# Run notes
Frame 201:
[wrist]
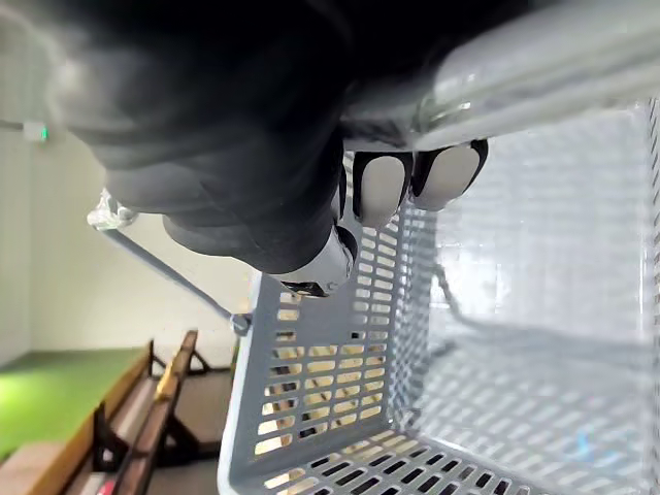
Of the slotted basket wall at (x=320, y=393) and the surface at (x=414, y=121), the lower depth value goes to the surface at (x=414, y=121).
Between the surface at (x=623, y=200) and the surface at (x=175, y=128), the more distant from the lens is the surface at (x=623, y=200).
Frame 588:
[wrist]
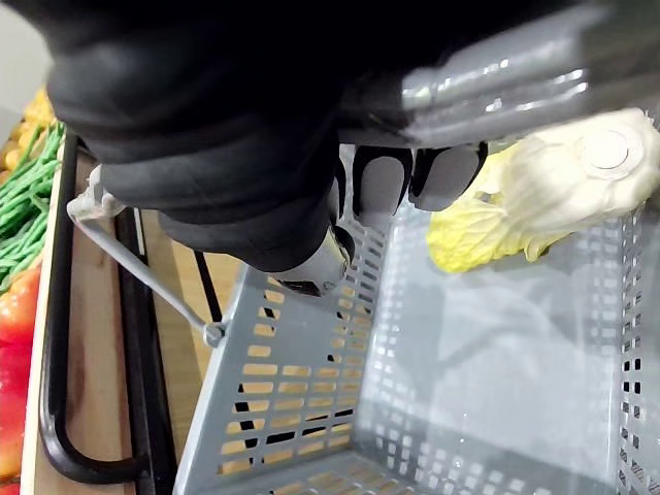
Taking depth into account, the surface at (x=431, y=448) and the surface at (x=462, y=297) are 13.4 centimetres apart.
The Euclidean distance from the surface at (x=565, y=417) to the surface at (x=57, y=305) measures 47.2 centimetres.
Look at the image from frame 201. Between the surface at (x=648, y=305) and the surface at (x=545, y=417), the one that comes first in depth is the surface at (x=648, y=305).
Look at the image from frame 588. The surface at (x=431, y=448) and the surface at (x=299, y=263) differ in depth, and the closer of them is the surface at (x=299, y=263).
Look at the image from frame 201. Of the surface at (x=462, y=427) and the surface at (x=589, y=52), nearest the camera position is the surface at (x=589, y=52).
